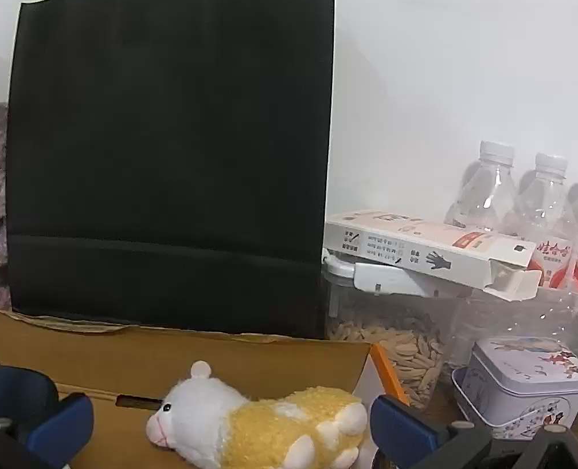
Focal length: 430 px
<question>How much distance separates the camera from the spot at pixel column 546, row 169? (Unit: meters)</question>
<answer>0.346</answer>
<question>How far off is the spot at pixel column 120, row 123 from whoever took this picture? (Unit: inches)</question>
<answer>10.8</answer>
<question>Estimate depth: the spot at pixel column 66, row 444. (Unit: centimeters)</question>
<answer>9.1</answer>
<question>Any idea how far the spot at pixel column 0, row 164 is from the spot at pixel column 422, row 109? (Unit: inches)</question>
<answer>14.7</answer>
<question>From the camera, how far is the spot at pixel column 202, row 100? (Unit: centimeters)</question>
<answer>26.7</answer>
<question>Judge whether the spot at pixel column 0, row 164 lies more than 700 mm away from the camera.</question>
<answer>no</answer>
